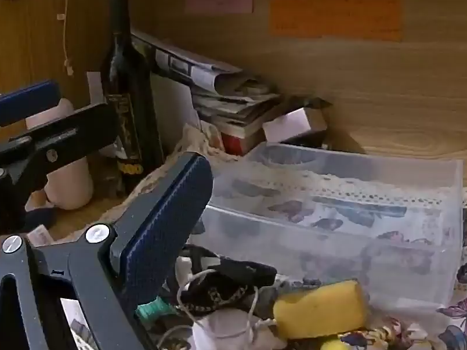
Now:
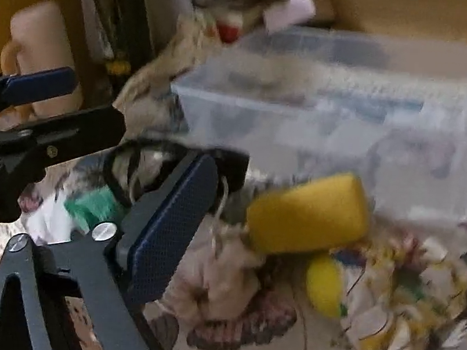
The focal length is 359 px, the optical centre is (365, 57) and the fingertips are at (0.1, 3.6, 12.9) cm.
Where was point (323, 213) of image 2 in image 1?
[332, 309]
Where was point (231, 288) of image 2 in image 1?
out of view
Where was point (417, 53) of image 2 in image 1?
[400, 167]
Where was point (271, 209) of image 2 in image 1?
[292, 307]
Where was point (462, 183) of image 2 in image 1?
[440, 276]
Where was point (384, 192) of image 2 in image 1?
[376, 287]
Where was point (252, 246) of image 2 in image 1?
[278, 334]
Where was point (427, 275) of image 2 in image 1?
out of view
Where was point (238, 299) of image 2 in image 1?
out of view
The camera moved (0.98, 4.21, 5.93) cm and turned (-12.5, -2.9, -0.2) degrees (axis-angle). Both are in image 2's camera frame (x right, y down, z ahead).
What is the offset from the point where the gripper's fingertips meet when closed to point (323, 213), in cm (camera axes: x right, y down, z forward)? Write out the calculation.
Match in image 1: (332, 309)
Lens distortion: too large to triangulate
Depth: about 16.3 cm
Right of the camera: about -2.0 cm
Down from the camera: about 7.6 cm
Offset = (right, down, depth) - fingertips = (-2.0, 7.6, 16.3) - (0.1, 3.6, 12.9) = (-2.1, 4.0, 3.4) cm
Between the fingers? no
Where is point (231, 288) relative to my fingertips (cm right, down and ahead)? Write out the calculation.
Match in image 1: out of view, so can't triangulate
Depth: about 13.7 cm
Right of the camera: about -6.4 cm
Down from the camera: about 11.1 cm
Offset = (right, down, depth) - fingertips = (-6.4, 11.1, 13.7) - (0.1, 3.6, 12.9) = (-6.5, 7.5, 0.8) cm
Between the fingers? no
